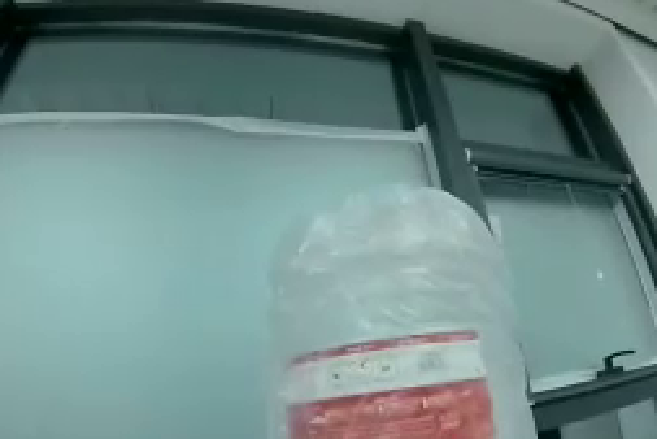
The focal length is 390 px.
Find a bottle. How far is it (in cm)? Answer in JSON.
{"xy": [388, 320], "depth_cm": 32.4}
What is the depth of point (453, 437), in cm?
29.5
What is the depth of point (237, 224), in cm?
103.0
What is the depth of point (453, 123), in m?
1.291
